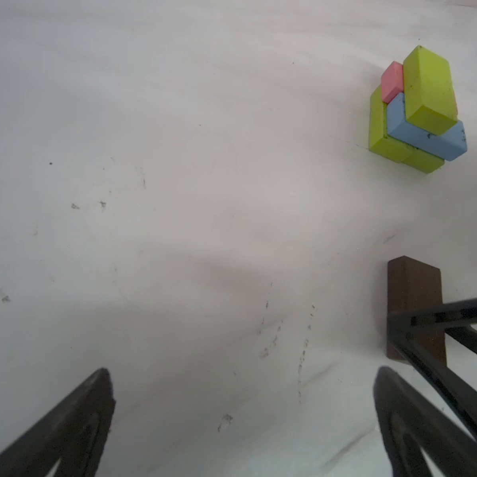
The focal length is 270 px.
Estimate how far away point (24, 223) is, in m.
0.13
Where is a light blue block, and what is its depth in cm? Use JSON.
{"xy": [448, 144], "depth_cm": 20.2}
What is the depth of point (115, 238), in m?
0.14
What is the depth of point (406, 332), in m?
0.14
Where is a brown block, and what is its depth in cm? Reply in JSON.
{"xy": [413, 279], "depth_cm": 16.8}
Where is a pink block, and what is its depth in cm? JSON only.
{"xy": [392, 82], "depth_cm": 20.9}
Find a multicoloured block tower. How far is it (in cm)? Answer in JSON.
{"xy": [416, 128], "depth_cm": 19.5}
